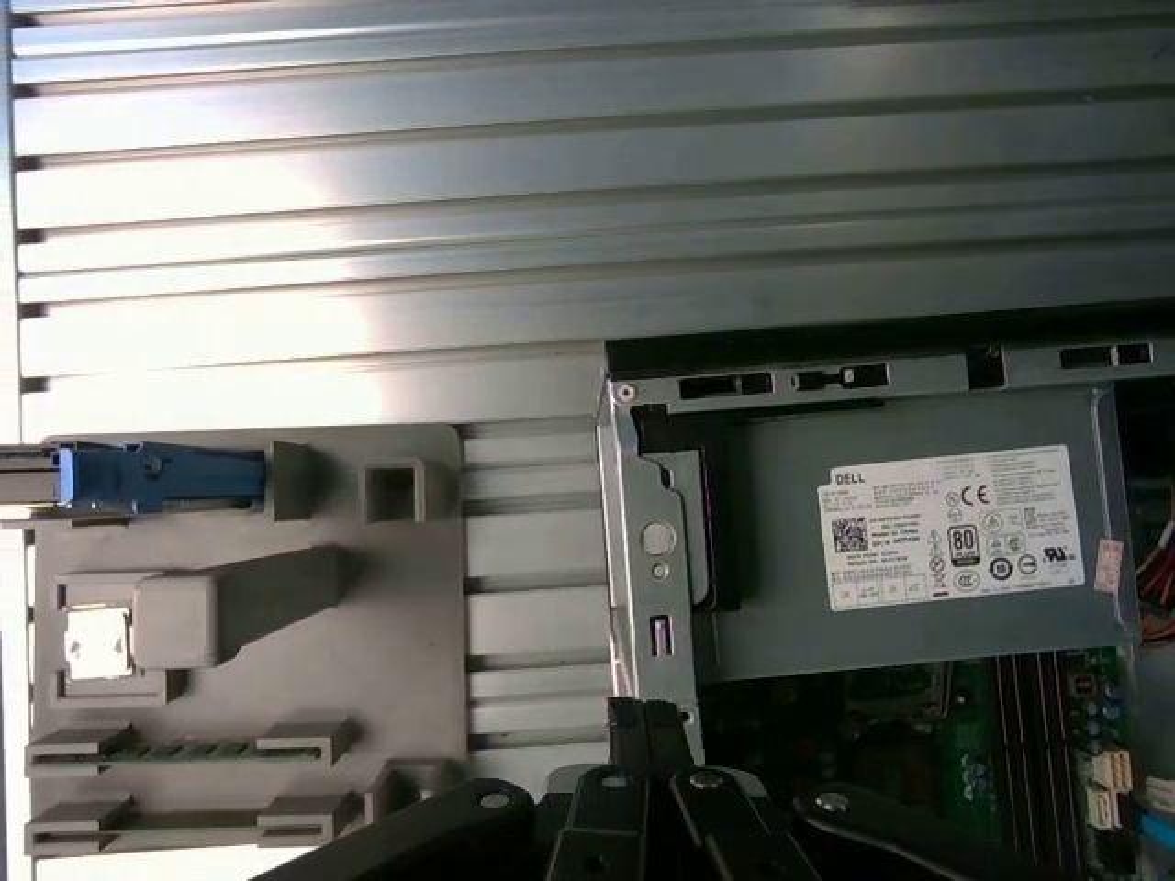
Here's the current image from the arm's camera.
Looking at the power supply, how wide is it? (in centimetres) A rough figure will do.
8 centimeters
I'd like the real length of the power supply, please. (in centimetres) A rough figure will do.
12 centimeters
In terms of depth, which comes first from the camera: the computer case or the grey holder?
The computer case
